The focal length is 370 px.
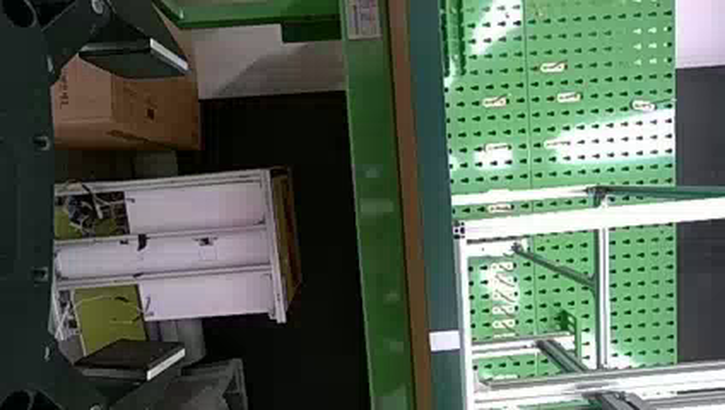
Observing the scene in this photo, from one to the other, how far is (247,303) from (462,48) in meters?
1.001

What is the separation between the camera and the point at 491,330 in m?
1.264

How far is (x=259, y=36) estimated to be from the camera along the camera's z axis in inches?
49.95

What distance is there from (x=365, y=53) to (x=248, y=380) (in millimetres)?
1237

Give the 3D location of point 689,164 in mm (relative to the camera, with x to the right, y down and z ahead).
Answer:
(1175, -153, 1308)

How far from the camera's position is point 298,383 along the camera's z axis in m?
1.317

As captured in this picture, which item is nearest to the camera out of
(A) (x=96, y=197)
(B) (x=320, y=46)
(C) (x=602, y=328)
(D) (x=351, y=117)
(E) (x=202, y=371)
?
(D) (x=351, y=117)

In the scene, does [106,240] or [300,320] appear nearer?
[106,240]

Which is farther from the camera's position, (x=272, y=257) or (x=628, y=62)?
(x=628, y=62)

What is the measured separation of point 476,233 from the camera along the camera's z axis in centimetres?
38.8

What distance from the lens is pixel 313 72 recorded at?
1.283 m

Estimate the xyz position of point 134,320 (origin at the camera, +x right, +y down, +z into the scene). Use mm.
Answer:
(-542, 269, 873)

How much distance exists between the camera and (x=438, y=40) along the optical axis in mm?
327

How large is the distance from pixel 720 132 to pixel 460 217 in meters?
0.997

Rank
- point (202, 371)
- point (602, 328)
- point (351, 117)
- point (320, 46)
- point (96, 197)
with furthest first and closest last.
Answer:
1. point (320, 46)
2. point (202, 371)
3. point (96, 197)
4. point (602, 328)
5. point (351, 117)

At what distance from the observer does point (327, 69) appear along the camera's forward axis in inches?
50.51

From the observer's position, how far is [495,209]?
1.235 meters

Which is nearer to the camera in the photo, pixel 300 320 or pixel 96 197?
pixel 96 197

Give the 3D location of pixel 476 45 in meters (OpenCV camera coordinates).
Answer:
(0.372, -0.527, 1.189)

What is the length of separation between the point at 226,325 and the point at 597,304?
112.1 cm

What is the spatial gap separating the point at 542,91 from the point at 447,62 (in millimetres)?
333

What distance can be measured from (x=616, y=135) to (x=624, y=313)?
0.615m

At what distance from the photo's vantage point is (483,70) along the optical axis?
119.7 cm
